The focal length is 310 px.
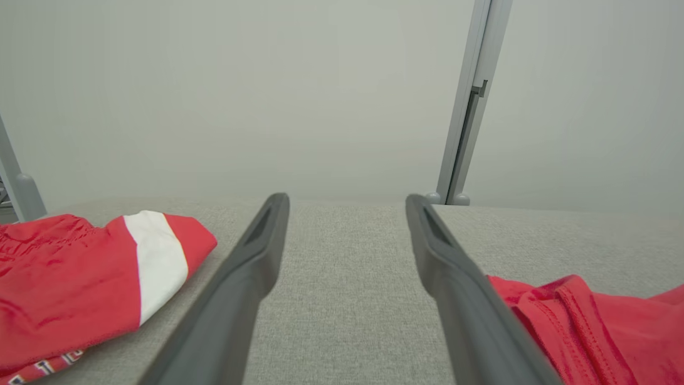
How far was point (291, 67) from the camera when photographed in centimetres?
60.7

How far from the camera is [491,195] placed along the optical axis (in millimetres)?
732

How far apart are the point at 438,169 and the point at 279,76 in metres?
0.40

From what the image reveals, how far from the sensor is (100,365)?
207 millimetres

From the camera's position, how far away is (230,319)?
0.210 feet

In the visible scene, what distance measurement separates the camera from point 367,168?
2.311ft

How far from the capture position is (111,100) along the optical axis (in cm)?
65.0

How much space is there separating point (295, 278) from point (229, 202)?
0.20 meters

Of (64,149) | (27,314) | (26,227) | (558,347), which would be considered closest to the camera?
(558,347)

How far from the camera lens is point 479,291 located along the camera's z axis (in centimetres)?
7.0

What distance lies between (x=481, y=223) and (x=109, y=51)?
2.455ft

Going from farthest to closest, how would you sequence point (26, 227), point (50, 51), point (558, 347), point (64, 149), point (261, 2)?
point (64, 149)
point (50, 51)
point (261, 2)
point (26, 227)
point (558, 347)

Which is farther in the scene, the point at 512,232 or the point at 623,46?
the point at 623,46

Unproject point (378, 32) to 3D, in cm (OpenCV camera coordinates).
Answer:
(6.9, -30.4, 57.2)

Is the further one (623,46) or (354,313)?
(623,46)

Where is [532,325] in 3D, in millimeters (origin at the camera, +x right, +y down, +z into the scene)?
(121, 85, 189)

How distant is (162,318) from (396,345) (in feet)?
0.59

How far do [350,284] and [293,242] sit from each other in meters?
0.09

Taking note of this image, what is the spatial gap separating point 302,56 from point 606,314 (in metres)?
0.59

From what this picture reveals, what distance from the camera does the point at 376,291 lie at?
0.27 metres

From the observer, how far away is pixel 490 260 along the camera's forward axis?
0.31 m

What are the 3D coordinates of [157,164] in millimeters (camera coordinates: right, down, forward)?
(-425, -64, 718)

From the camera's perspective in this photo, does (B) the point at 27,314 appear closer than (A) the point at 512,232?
Yes
